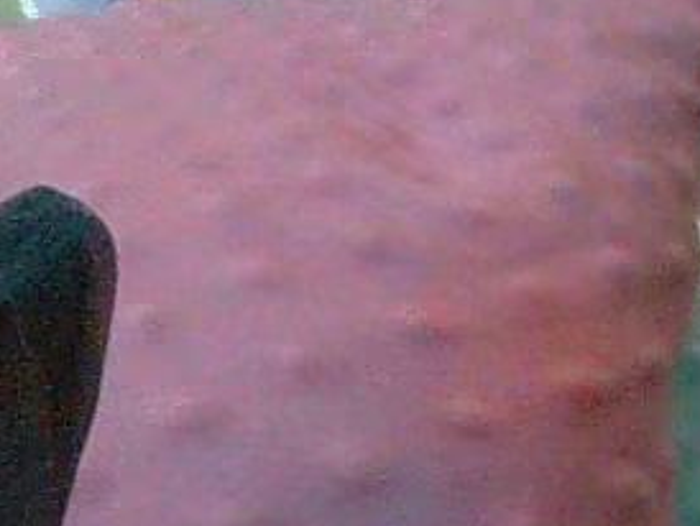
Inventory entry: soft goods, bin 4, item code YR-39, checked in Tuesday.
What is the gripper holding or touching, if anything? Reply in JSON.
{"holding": null, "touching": "unclear"}
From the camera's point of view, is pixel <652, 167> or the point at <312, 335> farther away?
pixel <652, 167>
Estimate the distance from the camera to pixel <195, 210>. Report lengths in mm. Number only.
218
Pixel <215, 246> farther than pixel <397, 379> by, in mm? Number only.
35
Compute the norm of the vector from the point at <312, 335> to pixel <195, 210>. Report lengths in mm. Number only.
53
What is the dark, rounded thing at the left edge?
Probably a gripper finger
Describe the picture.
A blurry close-up shows a bumpy pink surface filling most of the view, with a dark, rounded finger-like shape at the left edge.
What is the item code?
The item code is YR-39.
